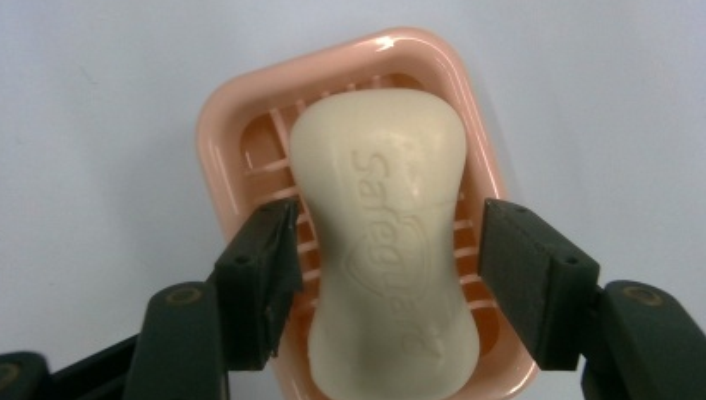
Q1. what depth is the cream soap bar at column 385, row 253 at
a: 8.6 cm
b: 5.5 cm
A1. a

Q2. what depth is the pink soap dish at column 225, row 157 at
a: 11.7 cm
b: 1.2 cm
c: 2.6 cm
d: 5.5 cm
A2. a

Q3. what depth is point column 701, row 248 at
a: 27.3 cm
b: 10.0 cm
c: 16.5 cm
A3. c

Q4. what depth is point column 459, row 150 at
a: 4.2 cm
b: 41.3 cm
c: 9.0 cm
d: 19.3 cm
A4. c

